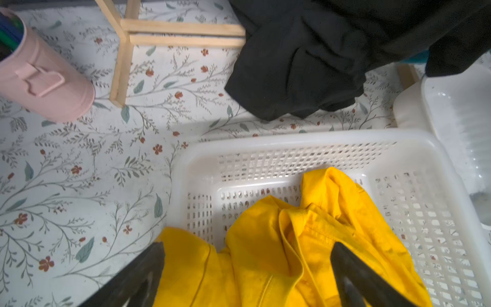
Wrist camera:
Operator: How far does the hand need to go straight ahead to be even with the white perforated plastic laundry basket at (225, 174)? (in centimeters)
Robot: 14.2 centimeters
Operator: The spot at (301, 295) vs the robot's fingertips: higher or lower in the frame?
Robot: lower
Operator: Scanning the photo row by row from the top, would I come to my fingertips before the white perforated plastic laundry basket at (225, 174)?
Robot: no
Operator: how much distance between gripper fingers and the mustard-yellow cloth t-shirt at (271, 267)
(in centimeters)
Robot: 12.4 centimeters
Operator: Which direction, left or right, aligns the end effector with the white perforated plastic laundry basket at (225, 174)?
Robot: left
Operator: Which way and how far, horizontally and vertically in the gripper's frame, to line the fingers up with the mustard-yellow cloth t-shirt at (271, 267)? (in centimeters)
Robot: right by 3.0 centimeters, down by 10.7 centimeters
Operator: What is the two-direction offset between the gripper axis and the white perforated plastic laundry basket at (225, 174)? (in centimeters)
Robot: left by 2.8 centimeters, down by 4.6 centimeters
